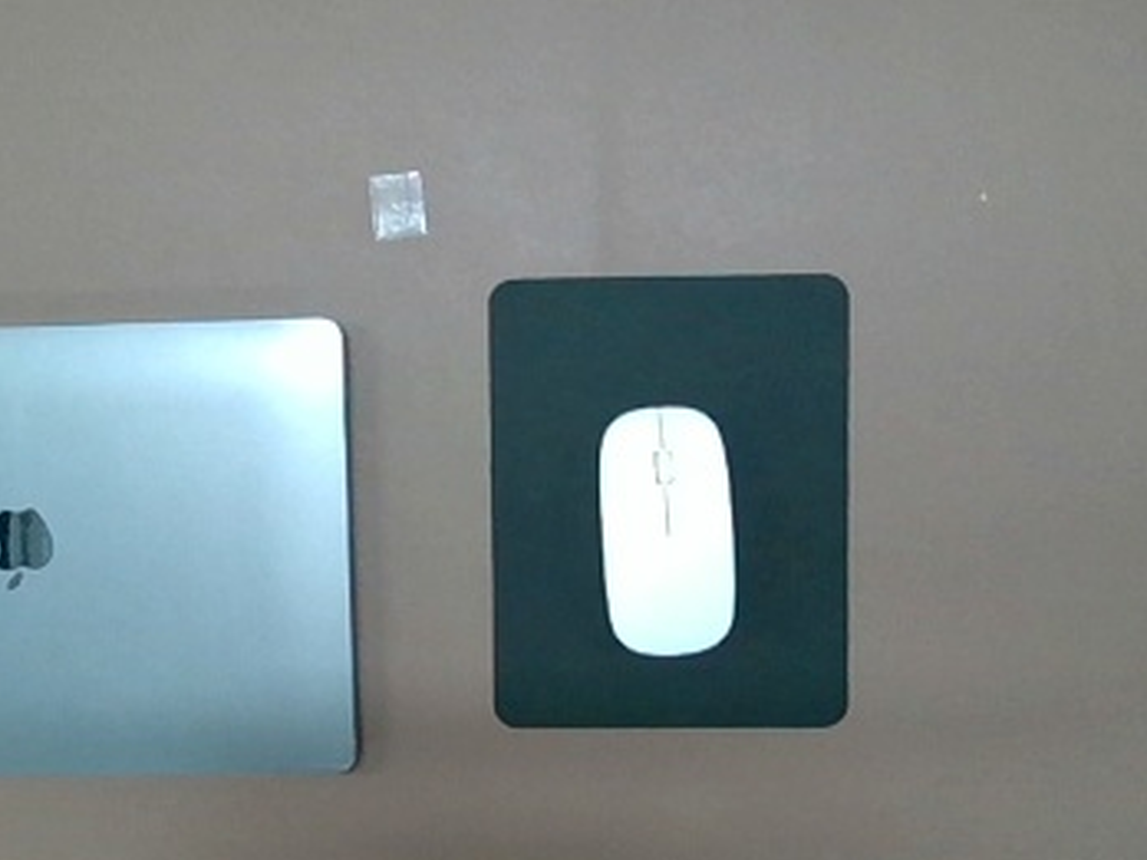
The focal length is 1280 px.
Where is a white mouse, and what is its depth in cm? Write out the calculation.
Location: (667, 512)
Opposite edges: (667, 406), (667, 654)
Size in pixels = 654 - 406 = 248 px
Real size ≈ 11.3 cm
Distance from the camera = focal length × real size / size in pixels = 1280 × 11.3 / 248 = 58.3 cm
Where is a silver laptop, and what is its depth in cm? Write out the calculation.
Location: (21, 551)
Opposite edges: (27, 327), (39, 772)
Size in pixels = √((39 - 27)² + (772 - 327)²) = 445 px
Real size ≈ 20.9 cm
Distance from the camera = focal length × real size / size in pixels = 1280 × 20.9 / 445 = 60.1 cm
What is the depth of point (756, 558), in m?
0.585
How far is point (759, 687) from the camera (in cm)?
58.9
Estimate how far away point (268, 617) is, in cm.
59.0
